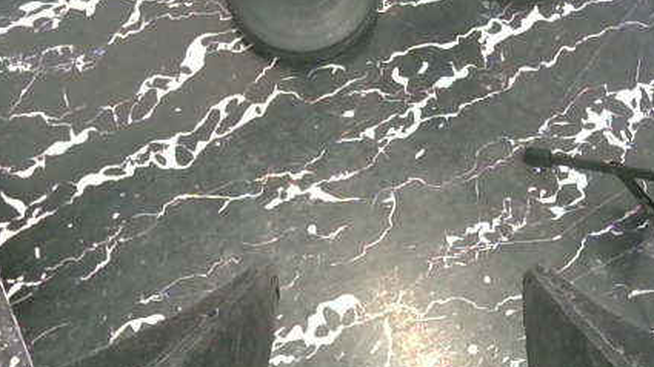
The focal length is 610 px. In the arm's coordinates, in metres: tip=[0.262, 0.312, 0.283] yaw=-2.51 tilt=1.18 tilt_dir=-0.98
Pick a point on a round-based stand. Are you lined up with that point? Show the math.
Round-based stand: at (305, 23)
Going straight down, the gripper lands at: (362, 350)
Gap right in the image ≈ -0.048 m
Gap up in the image ≈ 0.233 m
Image right, in the arm's axes = (cos(yaw), sin(yaw)) = (cos(-2.51), sin(-2.51)) = (-0.807, -0.590)
Image up, in the arm's axes = (-sin(yaw), cos(yaw)) = (0.590, -0.807)
Move = gap right × image right + gap up × image up = -0.048 × (-0.807, -0.590) + 0.233 × (0.590, -0.807) = (0.176, -0.160) m
New position = tip + move = (0.262, 0.312) + (0.176, -0.160) = (0.438, 0.152) m
Distance to move = √(0.176² + (-0.160)²) = 0.238 m
Lined up (within 0.02 m)? 0.238 ≥ 0.02, so no
